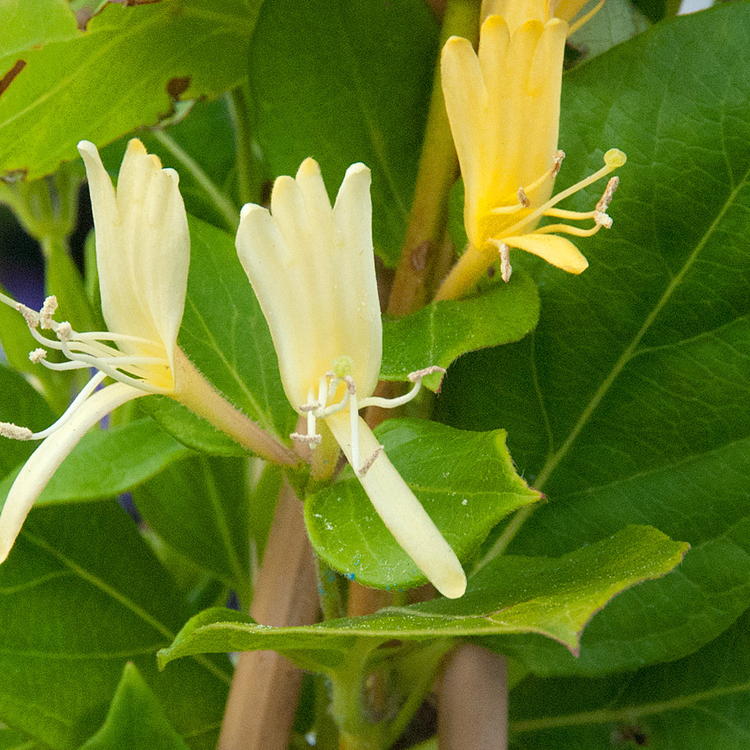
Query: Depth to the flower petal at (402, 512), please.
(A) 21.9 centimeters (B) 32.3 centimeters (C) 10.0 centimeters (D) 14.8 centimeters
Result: C
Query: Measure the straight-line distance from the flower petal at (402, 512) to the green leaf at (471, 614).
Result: 1.2 centimeters
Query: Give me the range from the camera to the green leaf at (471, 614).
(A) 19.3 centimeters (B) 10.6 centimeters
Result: B
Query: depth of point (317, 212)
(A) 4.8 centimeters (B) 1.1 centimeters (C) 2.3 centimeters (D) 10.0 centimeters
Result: D
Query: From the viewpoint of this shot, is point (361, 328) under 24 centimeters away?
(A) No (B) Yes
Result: B
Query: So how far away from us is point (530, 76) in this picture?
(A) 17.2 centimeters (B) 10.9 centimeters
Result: B
